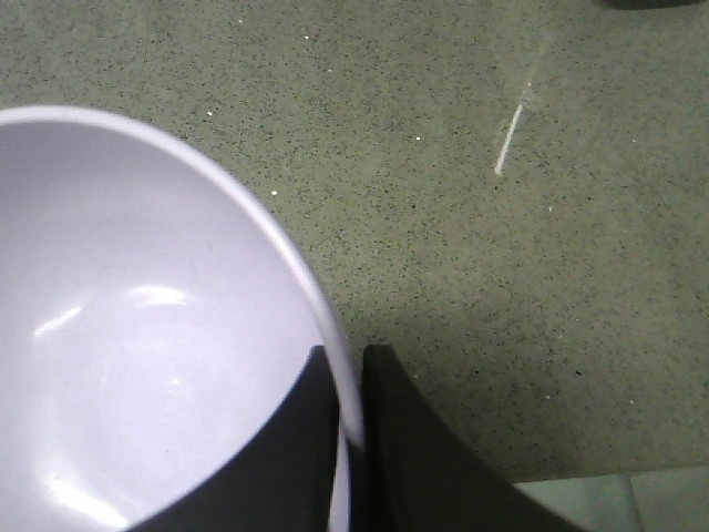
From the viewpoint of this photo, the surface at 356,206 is 0.461 m away.
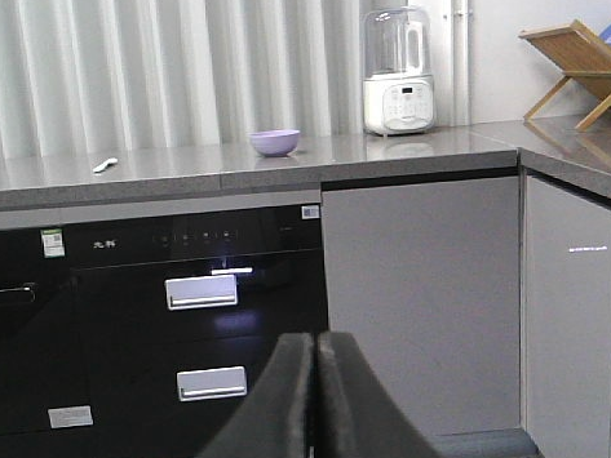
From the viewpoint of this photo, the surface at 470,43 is 1.998 m away.
